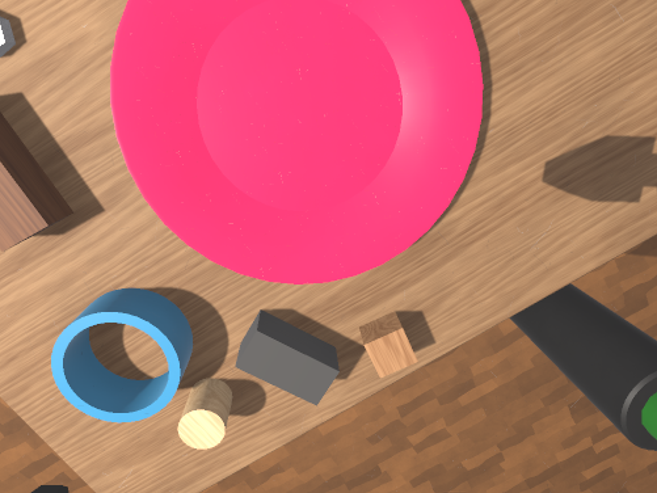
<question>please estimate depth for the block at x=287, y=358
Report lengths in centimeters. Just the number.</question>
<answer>38.3</answer>
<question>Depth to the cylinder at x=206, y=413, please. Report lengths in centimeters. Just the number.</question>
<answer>38.5</answer>
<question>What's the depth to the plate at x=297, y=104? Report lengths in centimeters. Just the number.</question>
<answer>36.7</answer>
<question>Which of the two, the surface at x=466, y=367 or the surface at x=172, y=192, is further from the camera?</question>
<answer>surface at x=466, y=367</answer>
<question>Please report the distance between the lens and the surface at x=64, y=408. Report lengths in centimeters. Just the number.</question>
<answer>42.9</answer>
